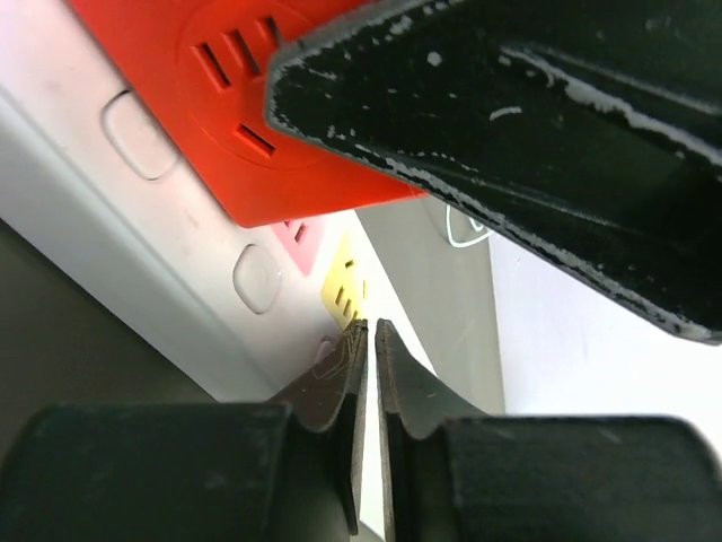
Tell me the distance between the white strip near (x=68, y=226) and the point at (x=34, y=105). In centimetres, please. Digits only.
2.3
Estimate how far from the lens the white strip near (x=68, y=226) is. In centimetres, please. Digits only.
8.4
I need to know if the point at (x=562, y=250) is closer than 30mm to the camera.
no
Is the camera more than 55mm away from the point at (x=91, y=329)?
yes
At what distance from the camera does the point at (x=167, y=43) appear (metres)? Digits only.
0.074
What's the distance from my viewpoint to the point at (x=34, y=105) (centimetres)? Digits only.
7.0
